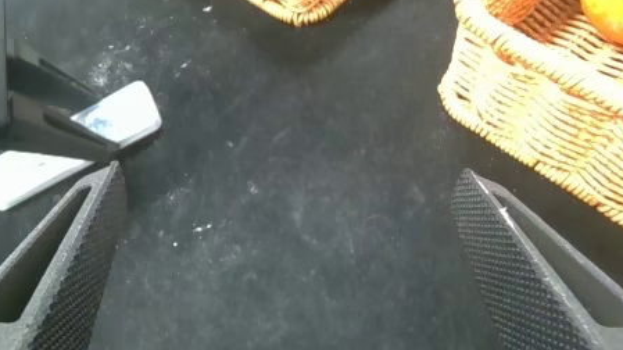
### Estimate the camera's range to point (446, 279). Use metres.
approx. 0.222 m

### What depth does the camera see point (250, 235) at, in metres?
approx. 0.246 m

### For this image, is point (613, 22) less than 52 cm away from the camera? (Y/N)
Y

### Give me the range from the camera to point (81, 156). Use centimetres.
approx. 25.3 cm

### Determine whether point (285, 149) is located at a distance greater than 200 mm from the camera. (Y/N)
Y

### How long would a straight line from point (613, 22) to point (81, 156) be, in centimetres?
approx. 28.8 cm

